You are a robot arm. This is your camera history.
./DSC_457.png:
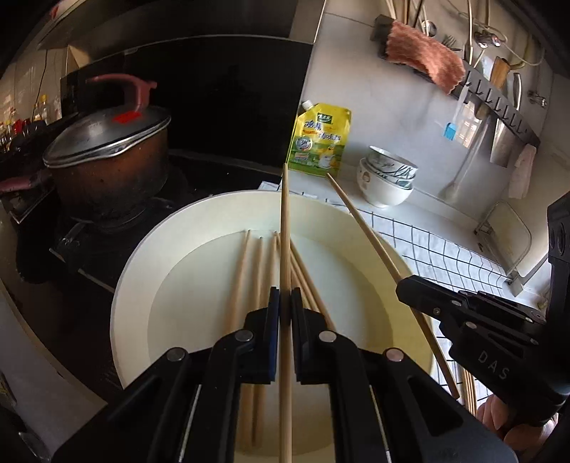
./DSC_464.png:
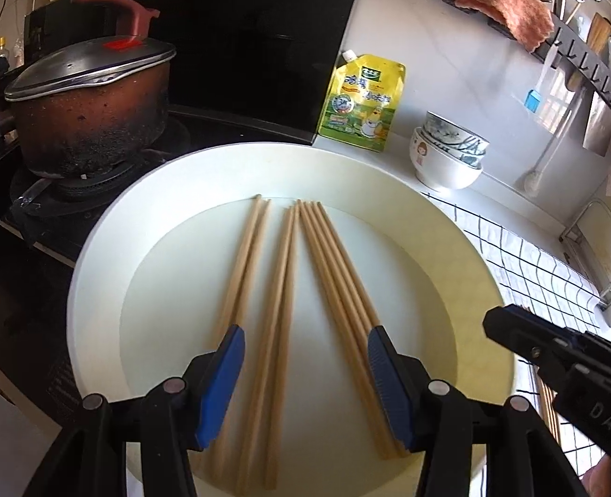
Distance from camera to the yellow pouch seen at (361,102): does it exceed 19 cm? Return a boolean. True
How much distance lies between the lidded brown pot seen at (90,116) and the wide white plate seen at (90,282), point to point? My estimate is 14 cm.
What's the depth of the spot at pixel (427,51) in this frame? It's roughly 39 cm from the lens.
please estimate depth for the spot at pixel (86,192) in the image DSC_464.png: Its depth is about 22 cm.
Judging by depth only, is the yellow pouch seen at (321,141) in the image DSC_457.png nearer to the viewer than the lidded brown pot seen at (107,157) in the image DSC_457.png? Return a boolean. False
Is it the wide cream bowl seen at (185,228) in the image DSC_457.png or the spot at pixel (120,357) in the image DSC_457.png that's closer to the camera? That's the spot at pixel (120,357) in the image DSC_457.png.
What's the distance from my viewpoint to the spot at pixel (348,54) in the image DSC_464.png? About 41 cm from the camera.
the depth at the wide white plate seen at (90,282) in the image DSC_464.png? I'd say 13 cm.
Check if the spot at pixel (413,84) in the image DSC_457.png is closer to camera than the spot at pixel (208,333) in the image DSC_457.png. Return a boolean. False
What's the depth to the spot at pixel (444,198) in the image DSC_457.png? It's about 51 cm away.
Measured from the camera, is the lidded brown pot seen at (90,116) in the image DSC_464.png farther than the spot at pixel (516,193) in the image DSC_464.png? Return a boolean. False
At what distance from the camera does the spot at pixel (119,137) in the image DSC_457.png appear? Roughly 15 cm from the viewpoint.
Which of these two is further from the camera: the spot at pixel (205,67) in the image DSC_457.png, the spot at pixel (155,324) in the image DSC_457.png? The spot at pixel (205,67) in the image DSC_457.png is more distant.
